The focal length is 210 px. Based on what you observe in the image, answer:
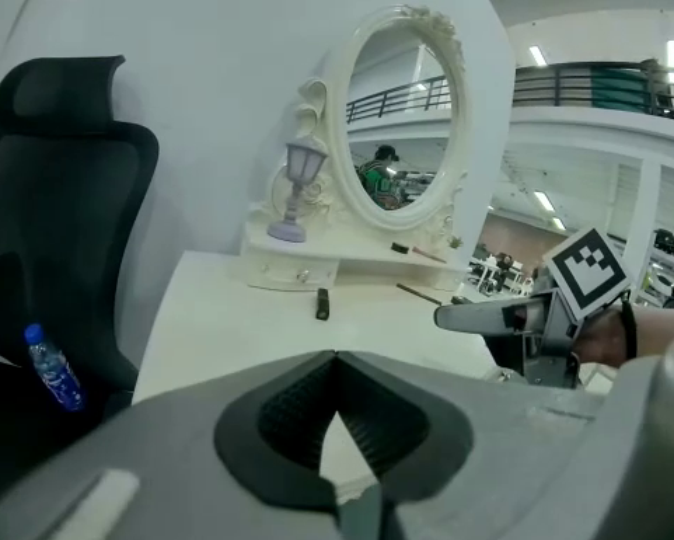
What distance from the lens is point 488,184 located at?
0.802m

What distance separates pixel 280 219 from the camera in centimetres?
43.4

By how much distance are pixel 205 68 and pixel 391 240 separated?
25.85 inches

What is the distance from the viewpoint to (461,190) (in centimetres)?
67.3

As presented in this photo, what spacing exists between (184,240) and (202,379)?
1.282 ft

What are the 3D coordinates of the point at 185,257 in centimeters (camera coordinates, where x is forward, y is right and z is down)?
(37.7, -30.9, -2.0)

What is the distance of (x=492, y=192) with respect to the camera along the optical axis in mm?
859

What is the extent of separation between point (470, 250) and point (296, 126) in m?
0.925

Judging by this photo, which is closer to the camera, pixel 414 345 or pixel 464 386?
pixel 464 386

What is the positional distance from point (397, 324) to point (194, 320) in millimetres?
332

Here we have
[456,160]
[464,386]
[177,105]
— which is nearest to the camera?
[464,386]

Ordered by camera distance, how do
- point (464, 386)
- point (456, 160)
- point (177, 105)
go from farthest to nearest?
point (456, 160), point (177, 105), point (464, 386)

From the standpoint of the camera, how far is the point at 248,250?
0.336 m

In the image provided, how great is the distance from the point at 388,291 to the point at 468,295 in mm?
380

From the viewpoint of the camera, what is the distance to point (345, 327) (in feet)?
1.106

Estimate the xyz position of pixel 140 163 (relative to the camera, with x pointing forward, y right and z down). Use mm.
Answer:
(265, -353, -183)

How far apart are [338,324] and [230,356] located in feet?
0.564

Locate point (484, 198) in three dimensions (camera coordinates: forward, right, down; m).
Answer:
(0.818, 0.671, -0.310)

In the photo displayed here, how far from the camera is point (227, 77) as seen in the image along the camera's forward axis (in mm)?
321

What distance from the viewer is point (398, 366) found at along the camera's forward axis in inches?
3.67

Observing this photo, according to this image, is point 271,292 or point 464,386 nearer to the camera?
point 464,386

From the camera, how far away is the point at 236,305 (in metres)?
0.302

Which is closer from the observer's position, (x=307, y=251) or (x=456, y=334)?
(x=307, y=251)
